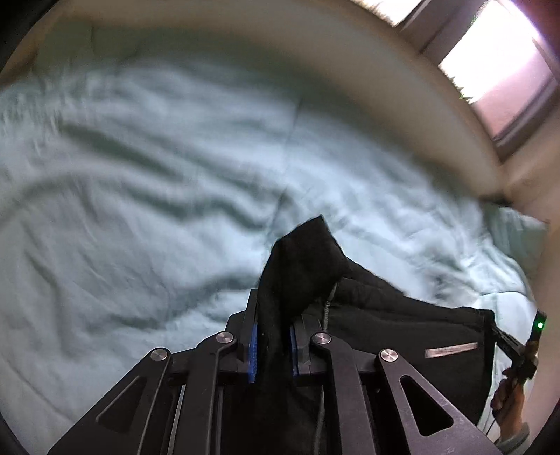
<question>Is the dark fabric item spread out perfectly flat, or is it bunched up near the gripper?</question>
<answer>Bunched up near the gripper</answer>
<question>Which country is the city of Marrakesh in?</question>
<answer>Marrakesh is in Morocco.</answer>
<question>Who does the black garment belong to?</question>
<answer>Can't tell from the photo</answer>
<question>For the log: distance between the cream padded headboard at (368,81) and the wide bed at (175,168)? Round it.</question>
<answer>45 centimeters.</answer>
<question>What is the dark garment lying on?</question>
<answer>It is lying on what looks like a bed with pale blue-grey bedding.</answer>
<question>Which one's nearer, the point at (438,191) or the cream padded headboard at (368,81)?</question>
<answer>The cream padded headboard at (368,81).</answer>
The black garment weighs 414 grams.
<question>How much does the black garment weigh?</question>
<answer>414 grams</answer>
